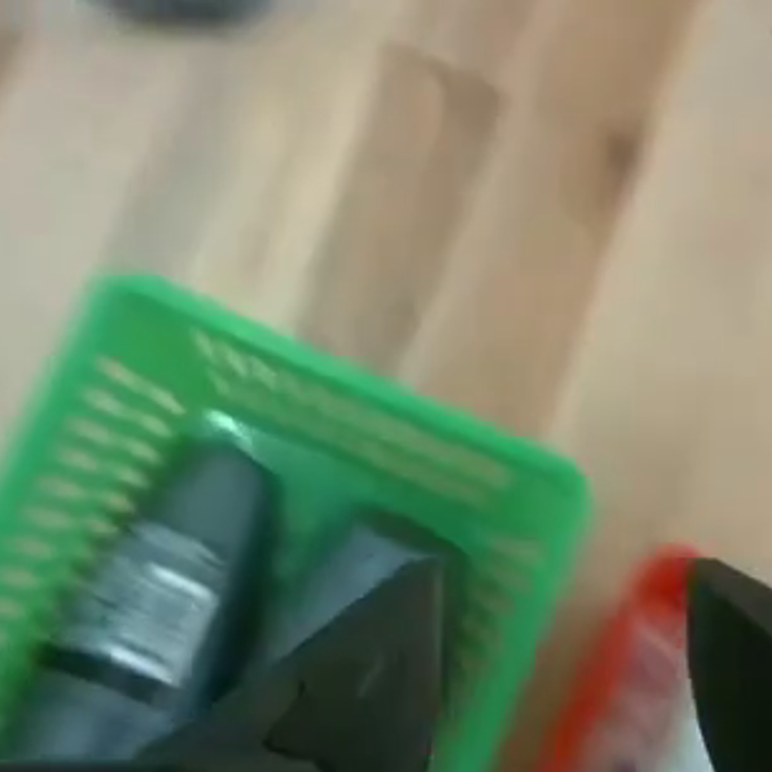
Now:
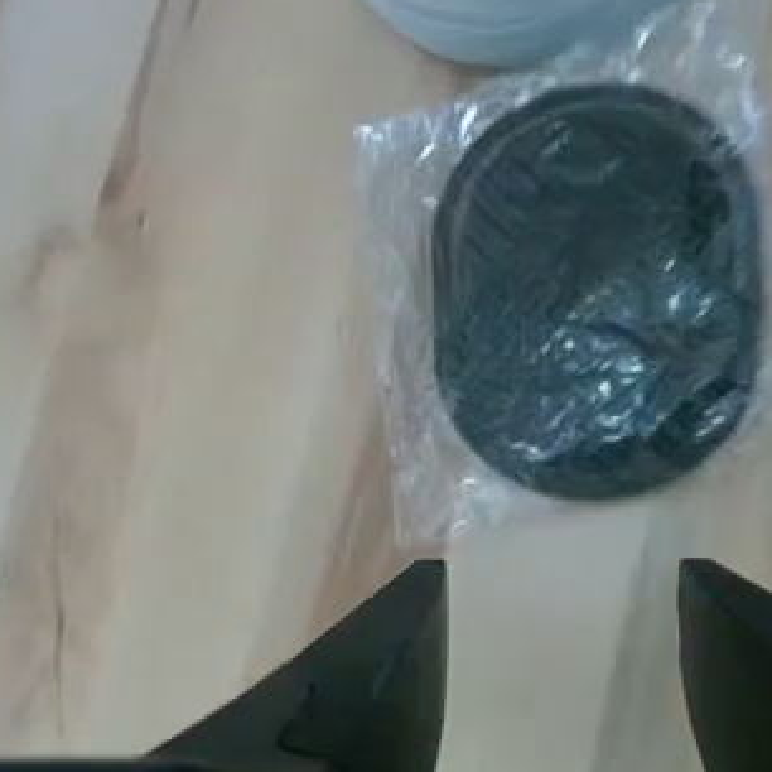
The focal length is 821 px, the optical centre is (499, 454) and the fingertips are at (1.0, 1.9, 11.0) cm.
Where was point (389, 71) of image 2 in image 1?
out of view
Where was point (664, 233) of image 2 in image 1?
out of view
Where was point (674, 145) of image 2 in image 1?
out of view
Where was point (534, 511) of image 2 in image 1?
[106, 26]
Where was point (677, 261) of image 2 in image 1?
out of view
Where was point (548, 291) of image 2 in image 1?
out of view
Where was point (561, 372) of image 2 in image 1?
out of view
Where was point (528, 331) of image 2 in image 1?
out of view
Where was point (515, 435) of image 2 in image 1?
out of view
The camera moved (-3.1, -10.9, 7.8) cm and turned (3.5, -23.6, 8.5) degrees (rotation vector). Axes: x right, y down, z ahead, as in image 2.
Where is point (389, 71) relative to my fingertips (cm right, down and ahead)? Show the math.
Match in image 1: out of view, so can't triangulate
Estimated depth ≈ 21.4 cm
Right of the camera = (x - centre x) · depth / focal length = (389 - 499) · 21.4 / 821 = -2.9 cm
Down from the camera = (y - centre y) · depth / focal length = (71 - 454) · 21.4 / 821 = -10.0 cm
From the fingertips = (right, down, depth) - fingertips = (-2.9, -10.0, 21.4) - (1.0, 1.9, 11.0) = (-3.9, -11.9, 10.4) cm
Is that point where the fingertips would close? no
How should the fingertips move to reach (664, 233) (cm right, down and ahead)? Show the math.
Match in image 1: out of view, so can't triangulate
Estimated depth ≈ 17.7 cm
Right of the camera = (x - centre x) · depth / focal length = (664 - 499) · 17.7 / 821 = 3.6 cm
Down from the camera = (y - centre y) · depth / focal length = (233 - 454) · 17.7 / 821 = -4.8 cm
From the fingertips = (right, down, depth) - fingertips = (3.6, -4.8, 17.7) - (1.0, 1.9, 11.0) = (2.6, -6.7, 6.7) cm
Is that point where the fingertips would close? no
